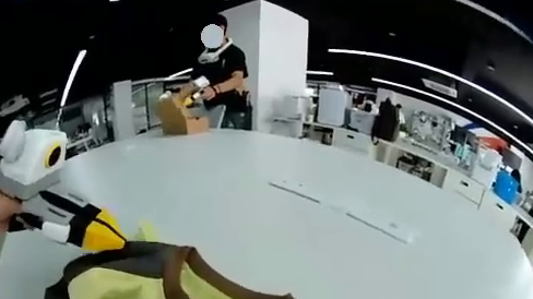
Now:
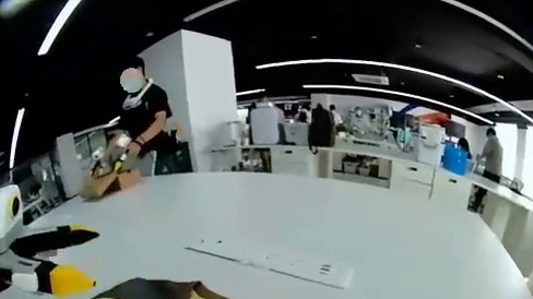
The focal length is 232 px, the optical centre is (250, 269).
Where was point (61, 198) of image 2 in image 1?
[110, 139]
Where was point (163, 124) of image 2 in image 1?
[240, 82]
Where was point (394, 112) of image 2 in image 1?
[457, 127]
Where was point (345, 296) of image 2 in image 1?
[409, 249]
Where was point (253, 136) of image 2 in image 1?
[319, 115]
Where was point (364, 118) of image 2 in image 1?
[426, 124]
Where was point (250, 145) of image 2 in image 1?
[314, 123]
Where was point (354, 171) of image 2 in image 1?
[408, 171]
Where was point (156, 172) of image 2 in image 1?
[222, 126]
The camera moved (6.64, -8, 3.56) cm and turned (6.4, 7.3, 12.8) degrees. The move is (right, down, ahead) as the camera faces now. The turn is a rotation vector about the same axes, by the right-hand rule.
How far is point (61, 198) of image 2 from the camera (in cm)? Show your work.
Match in image 1: (110, 139)
Lens distortion: too large to triangulate
Estimated depth ≈ 385.1 cm
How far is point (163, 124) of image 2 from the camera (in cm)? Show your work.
Match in image 1: (240, 82)
Lens distortion: too large to triangulate
Estimated depth ≈ 112.3 cm
